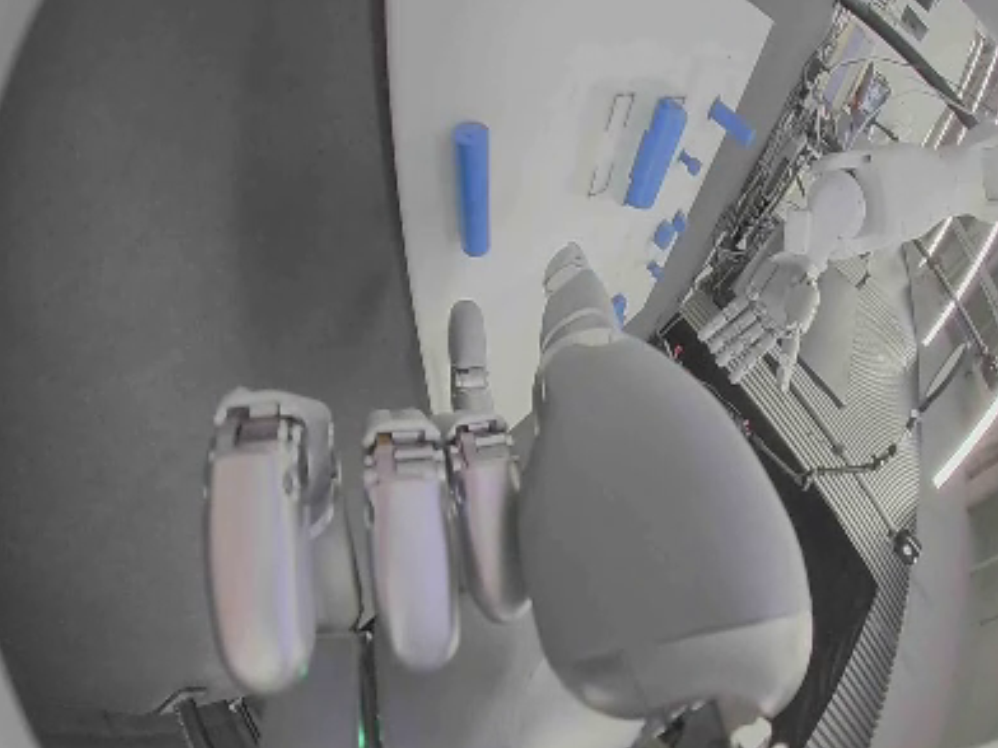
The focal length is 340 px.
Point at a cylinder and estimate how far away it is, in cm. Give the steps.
Location: (472, 187)
Edge pixels: (469, 123), (476, 255)
Apparent span = sqrt((476 - 469)**2 + (255 - 123)**2) = 132 px
True span ~ 5.0 cm
Depth = focal length * true span / apparent span = 340 * 5.0 / 132 = 12.9 cm
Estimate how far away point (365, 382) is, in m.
0.177
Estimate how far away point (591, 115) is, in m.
0.171
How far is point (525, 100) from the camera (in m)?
0.134
